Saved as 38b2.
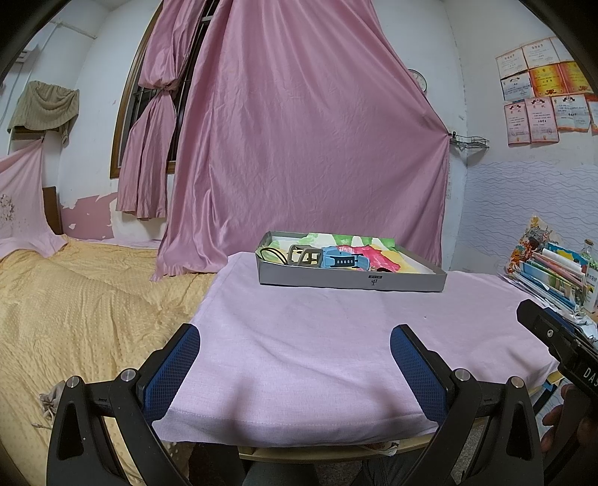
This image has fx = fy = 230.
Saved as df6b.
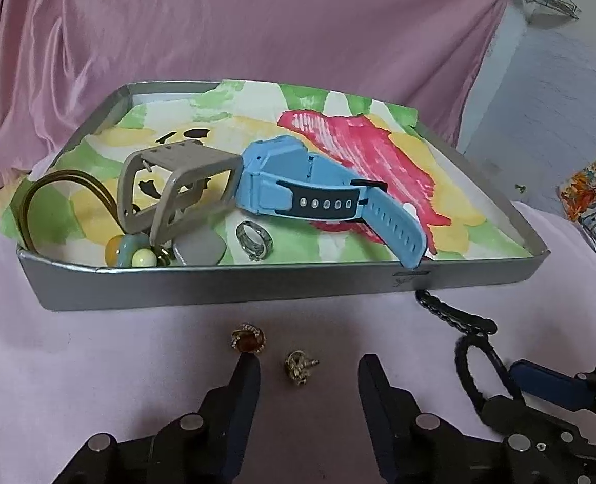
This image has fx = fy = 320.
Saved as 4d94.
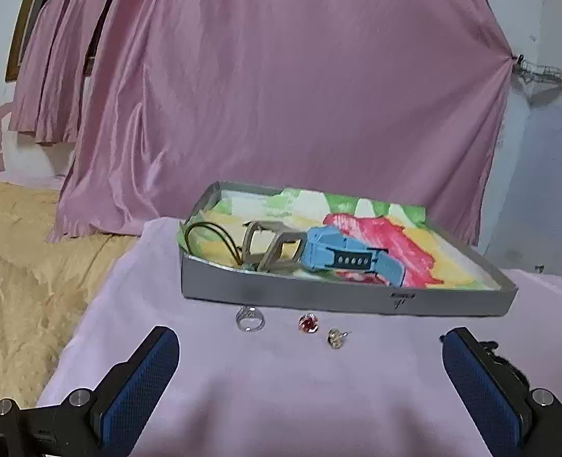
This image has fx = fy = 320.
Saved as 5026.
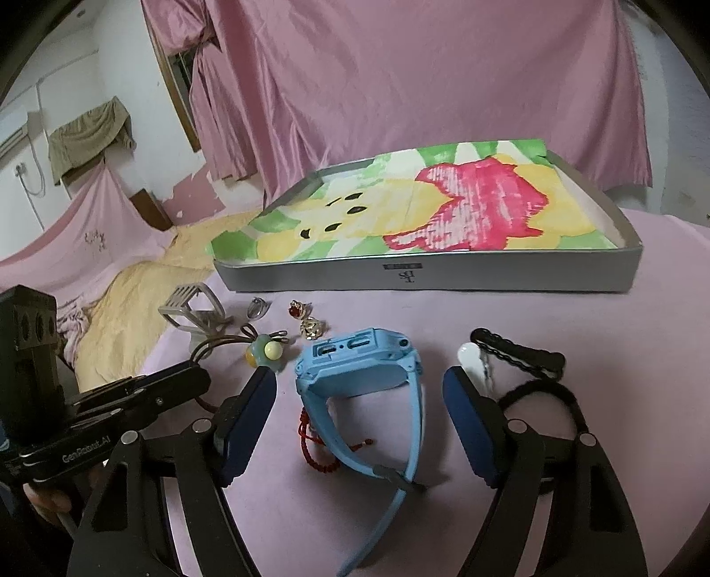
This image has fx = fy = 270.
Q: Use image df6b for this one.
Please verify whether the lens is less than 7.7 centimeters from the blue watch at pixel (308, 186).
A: no
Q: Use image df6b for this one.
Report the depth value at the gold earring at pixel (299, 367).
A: 12 centimeters
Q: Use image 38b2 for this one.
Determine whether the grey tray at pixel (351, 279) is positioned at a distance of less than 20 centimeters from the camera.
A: no
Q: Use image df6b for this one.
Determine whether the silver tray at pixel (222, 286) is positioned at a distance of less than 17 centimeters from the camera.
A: yes
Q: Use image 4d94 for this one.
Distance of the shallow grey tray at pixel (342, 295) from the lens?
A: 24 centimeters
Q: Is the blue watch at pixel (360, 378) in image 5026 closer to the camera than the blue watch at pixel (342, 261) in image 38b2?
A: yes
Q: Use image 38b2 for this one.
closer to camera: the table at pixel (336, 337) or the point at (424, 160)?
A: the table at pixel (336, 337)
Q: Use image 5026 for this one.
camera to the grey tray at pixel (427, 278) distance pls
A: 16 centimeters
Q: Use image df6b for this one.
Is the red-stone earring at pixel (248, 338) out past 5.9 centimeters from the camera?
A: yes
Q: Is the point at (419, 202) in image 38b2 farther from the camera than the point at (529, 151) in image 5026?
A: yes
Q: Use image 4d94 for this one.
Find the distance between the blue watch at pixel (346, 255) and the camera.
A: 28 centimeters
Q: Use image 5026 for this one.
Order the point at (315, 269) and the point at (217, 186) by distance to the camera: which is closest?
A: the point at (315, 269)
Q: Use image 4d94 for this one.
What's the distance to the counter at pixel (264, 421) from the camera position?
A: 15 centimeters
